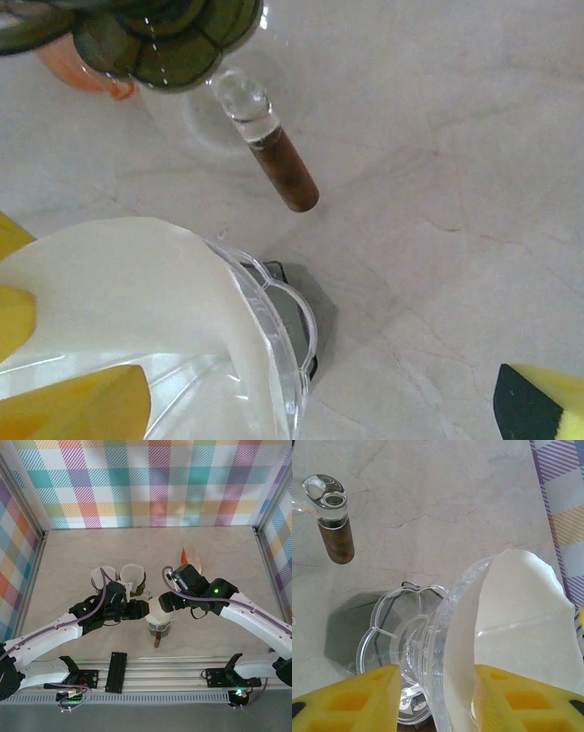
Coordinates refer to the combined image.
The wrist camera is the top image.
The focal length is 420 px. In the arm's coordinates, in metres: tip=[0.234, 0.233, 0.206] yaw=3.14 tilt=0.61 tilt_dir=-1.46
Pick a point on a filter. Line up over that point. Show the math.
Filter: at (119, 280)
Spot straight below the gripper: (345, 322)
Offset right in the image ≈ -0.067 m
Offset up in the image ≈ 0.025 m
Image right, in the arm's axes = (cos(yaw), sin(yaw)) = (cos(3.14), sin(3.14)) = (-1.000, 0.002)
Image up, in the arm's axes = (-sin(yaw), cos(yaw)) = (-0.002, -1.000)
Move = offset right · image right + offset up · image up = -0.067 · (-1.000, 0.002) + 0.025 · (-0.002, -1.000) = (0.067, -0.025) m
New position = tip + move = (0.234, 0.233) + (0.067, -0.025) = (0.301, 0.208) m
Distance to move = √(0.067² + (-0.025)²) = 0.072 m
Already lined up (within 0.02 m)? 0.072 ≥ 0.02, so no
